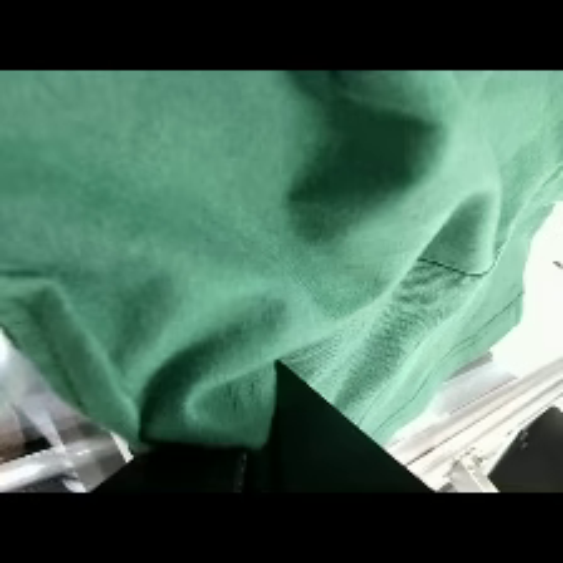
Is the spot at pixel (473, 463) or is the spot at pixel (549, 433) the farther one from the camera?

spot at pixel (549, 433)

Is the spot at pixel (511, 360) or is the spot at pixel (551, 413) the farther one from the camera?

spot at pixel (551, 413)

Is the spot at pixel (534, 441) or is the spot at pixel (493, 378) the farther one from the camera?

spot at pixel (534, 441)

